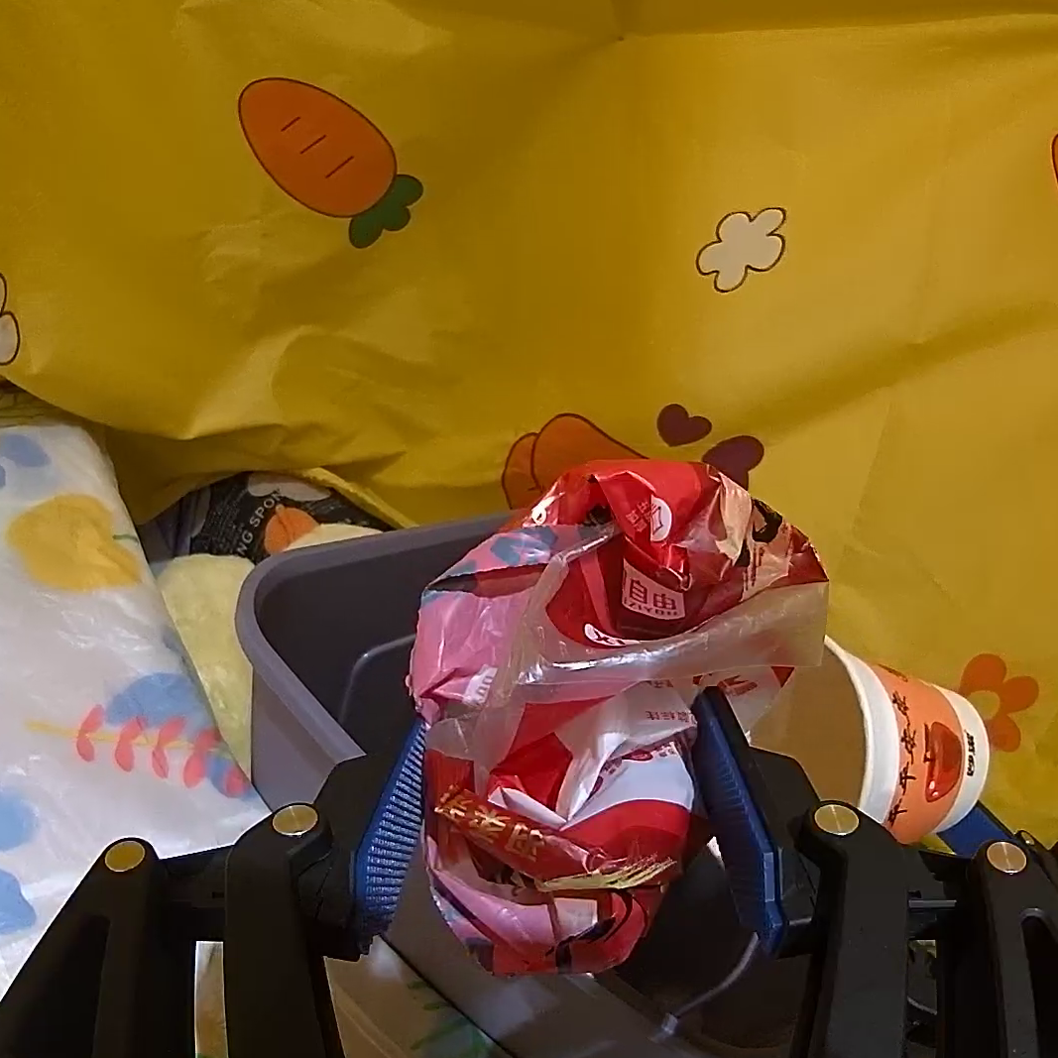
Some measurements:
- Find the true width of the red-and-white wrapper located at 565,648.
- I'd put it at 5.7 cm.
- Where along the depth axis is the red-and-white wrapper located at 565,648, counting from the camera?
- 9.5 cm.
